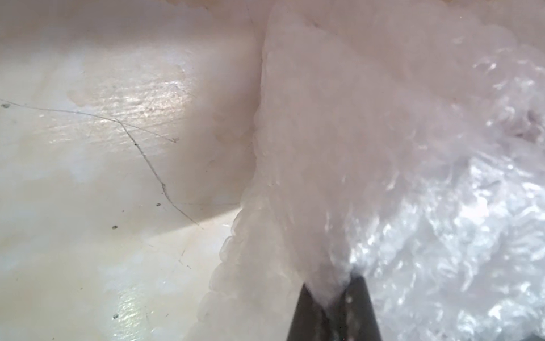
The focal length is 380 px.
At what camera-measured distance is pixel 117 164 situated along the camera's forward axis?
151 mm

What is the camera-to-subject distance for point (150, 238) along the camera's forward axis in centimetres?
17.5

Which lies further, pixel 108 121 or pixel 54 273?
pixel 54 273

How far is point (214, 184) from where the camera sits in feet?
0.556

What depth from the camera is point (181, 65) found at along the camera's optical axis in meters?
0.136

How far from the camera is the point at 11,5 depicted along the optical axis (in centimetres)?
11.3

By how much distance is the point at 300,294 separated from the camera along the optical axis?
0.301 feet

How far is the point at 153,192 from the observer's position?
16.3cm

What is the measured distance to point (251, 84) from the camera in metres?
0.148

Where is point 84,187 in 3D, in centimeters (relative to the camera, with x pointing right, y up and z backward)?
(-6.7, -0.4, -15.2)

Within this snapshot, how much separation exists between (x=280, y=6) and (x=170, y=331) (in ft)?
0.516

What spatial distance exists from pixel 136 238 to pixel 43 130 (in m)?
0.056

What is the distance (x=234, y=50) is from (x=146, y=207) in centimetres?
7.0

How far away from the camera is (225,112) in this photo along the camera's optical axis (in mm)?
151

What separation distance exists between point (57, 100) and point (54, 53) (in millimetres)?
15

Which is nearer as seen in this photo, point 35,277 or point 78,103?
point 78,103

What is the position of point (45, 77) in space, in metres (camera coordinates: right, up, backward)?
(-0.070, 0.029, -0.126)

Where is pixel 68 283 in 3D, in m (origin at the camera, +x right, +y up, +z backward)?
(-0.079, -0.039, -0.175)

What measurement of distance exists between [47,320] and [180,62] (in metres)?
0.117

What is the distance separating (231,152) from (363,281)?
92mm
